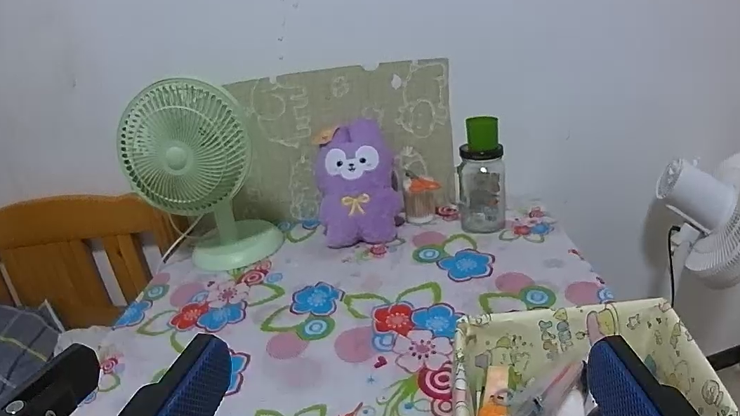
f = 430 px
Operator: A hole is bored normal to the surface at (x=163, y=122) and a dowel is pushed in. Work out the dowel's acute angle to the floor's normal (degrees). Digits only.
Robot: 83
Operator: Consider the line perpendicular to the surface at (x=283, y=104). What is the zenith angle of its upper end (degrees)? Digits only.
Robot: 90
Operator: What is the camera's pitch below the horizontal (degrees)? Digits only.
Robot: 22
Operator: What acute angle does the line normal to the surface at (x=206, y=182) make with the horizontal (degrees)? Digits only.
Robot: 16
